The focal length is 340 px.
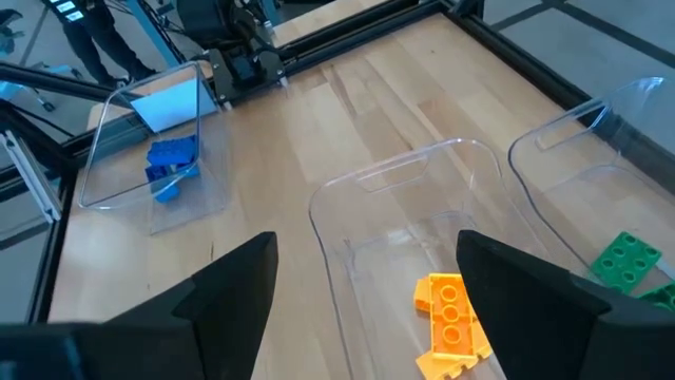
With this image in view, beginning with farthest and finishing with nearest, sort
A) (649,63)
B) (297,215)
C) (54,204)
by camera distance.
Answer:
(649,63)
(54,204)
(297,215)

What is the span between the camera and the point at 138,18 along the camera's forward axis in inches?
62.86

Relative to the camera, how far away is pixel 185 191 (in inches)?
19.63

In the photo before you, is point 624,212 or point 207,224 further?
point 207,224

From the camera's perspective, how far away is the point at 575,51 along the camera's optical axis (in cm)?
162.7

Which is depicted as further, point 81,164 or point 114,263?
point 81,164

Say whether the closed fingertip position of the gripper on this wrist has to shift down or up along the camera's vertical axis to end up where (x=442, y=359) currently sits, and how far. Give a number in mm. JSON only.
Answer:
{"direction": "down", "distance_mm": 124}

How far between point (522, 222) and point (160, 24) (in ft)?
6.443

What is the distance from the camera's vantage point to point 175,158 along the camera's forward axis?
0.498 metres

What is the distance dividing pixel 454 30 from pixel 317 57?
9.21 inches

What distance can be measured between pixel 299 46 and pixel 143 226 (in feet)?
1.307

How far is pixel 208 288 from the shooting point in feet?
0.220

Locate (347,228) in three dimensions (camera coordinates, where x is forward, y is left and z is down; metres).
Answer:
(0.402, -0.014, 0.049)

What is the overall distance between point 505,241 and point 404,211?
11.0cm

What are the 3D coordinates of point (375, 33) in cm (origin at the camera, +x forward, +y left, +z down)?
(60.3, -7.1, -27.2)

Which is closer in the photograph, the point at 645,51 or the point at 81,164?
the point at 81,164

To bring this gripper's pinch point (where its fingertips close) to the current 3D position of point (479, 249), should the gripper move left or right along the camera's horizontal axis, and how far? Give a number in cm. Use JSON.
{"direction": "right", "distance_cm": 2.8}

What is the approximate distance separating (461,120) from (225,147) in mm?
354

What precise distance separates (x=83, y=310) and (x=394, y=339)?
0.390 m

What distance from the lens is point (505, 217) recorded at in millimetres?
363

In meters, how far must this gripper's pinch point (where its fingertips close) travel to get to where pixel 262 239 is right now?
0.034

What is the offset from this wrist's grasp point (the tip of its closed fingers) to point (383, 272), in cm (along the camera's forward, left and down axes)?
(25.1, -4.0, 7.3)

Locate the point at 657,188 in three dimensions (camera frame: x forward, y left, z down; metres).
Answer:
(0.337, -0.322, 0.002)

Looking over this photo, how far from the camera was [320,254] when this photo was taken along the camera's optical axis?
1.283 ft

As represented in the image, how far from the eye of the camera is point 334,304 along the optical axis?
13.86 inches

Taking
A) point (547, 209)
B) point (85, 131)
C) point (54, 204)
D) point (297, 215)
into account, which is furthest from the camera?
point (85, 131)

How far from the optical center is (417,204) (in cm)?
40.0
